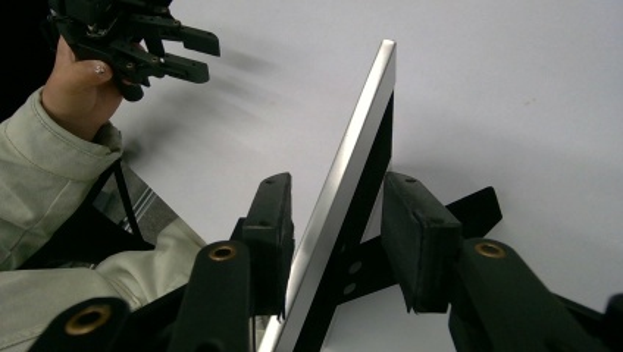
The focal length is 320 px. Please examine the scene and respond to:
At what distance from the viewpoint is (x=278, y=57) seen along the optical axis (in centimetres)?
39.9

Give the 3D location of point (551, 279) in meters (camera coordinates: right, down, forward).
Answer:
(0.157, 0.068, 0.206)

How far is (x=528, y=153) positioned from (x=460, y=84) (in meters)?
0.083

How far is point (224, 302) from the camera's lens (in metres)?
0.055

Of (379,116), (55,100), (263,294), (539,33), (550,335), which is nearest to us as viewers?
(550,335)

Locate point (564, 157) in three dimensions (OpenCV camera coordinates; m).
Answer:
(0.182, -0.013, 0.227)

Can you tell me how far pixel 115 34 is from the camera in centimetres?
30.7

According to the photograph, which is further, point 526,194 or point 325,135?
point 325,135

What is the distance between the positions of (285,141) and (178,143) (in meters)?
0.170

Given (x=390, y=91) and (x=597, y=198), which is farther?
(x=597, y=198)

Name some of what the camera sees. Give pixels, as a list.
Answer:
- black back leg (473, 209)

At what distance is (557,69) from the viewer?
0.250 m

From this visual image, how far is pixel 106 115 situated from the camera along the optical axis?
1.338 ft

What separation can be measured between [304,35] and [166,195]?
0.862 ft

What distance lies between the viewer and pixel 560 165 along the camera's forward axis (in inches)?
8.90

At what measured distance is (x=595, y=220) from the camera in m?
0.207

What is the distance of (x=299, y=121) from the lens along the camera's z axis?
347 millimetres

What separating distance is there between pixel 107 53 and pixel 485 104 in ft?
1.125
